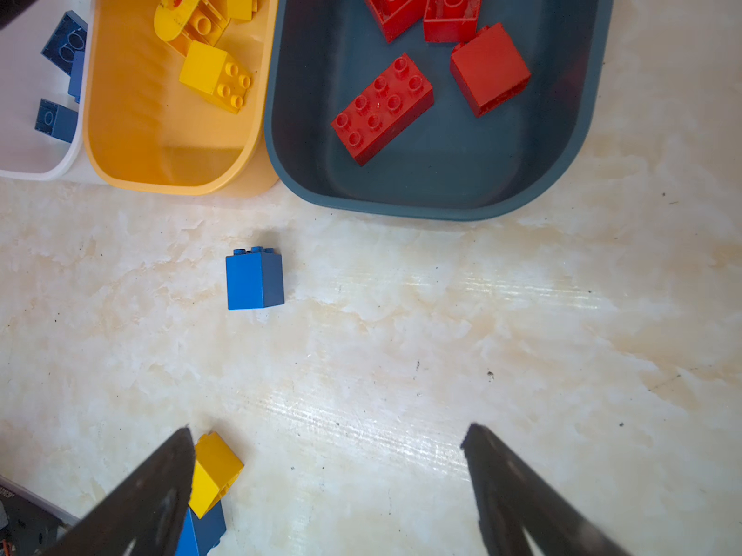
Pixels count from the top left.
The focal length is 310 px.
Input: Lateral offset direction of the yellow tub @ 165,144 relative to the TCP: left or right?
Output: left
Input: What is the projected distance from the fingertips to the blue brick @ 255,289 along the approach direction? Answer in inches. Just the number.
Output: 5.3
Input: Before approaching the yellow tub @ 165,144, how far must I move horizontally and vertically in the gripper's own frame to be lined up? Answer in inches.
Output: 6.0 to the left and 2.0 up
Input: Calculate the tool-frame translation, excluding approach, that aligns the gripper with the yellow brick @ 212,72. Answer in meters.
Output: 0.088 to the left and 0.105 up
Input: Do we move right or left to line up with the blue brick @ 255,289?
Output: left
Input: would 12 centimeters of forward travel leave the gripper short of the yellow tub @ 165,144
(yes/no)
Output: yes
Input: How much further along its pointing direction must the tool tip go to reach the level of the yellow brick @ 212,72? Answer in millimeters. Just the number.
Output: 217
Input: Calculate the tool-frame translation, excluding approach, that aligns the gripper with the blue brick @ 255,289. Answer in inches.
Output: 2.0 to the left and 1.1 down
